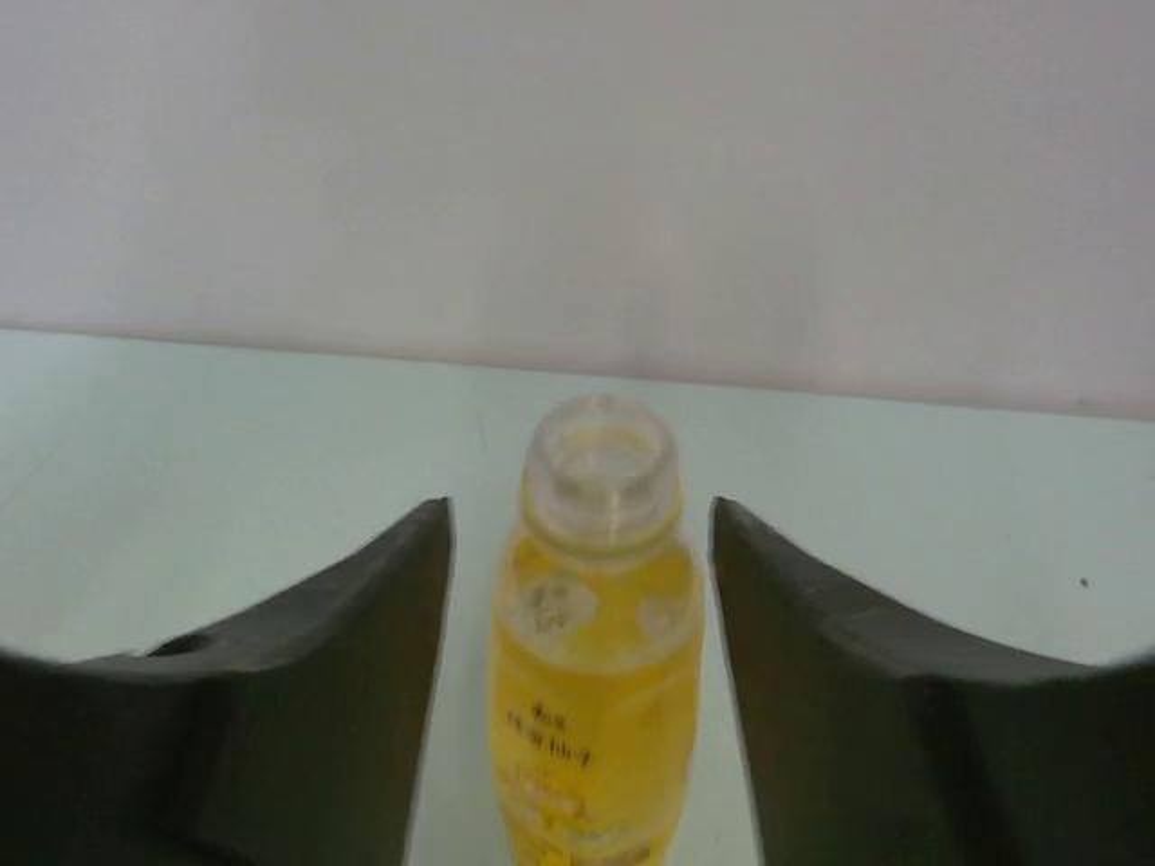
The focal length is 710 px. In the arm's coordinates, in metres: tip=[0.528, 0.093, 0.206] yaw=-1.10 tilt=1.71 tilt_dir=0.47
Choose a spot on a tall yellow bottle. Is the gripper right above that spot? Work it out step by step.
Tall yellow bottle: pixel (596, 654)
Going straight down, the gripper lands at: (579, 517)
Error right in the image ≈ 0.003 m
Error up in the image ≈ -0.025 m
Image right, in the arm's axes = (cos(yaw), sin(yaw)) = (cos(-1.10), sin(-1.10)) = (0.454, -0.891)
Image up, in the arm's axes = (-sin(yaw), cos(yaw)) = (0.891, 0.454)
Move = error right · image right + error up · image up = 0.003 · (0.454, -0.891) + (-0.025) · (0.891, 0.454) = (-0.021, -0.014) m
Goal = tip + move = (0.528, 0.093) + (-0.021, -0.014) = (0.507, 0.079) m
Length of the move = √((-0.021)² + (-0.014)²) = 0.025 m
Lined up (within 0.02 m)? 0.025 ≥ 0.02, so no
